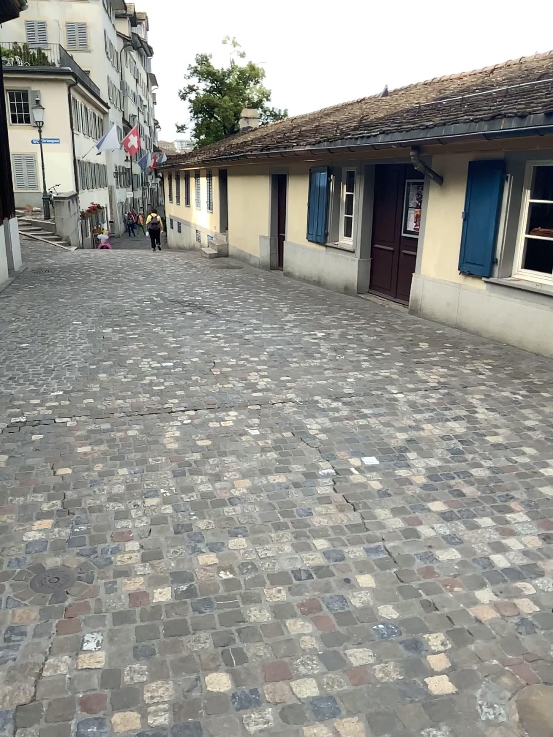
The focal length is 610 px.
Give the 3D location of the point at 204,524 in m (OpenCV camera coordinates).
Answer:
(-0.36, 0.83, 3.09)

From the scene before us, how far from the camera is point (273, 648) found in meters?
2.28

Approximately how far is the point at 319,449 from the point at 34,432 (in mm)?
1937

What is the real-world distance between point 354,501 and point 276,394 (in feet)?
5.56

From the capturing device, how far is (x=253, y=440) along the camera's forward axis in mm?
4066

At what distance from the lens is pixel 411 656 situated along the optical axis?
89.4 inches

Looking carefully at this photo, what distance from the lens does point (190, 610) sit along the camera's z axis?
2461 mm

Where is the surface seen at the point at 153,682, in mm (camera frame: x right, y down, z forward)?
(-419, 1100, 2088)

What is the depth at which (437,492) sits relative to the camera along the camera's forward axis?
11.4ft

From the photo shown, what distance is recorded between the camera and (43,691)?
2047 mm

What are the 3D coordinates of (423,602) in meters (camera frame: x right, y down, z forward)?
(0.62, 1.02, 2.57)

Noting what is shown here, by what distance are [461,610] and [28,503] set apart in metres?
2.21

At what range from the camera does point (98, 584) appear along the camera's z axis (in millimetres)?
2596

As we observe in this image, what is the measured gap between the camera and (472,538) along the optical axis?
3.05m

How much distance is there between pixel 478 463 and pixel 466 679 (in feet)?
5.99

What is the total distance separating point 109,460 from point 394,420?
6.71 feet

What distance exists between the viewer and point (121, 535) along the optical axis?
117 inches

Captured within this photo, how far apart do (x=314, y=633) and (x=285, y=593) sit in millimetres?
267
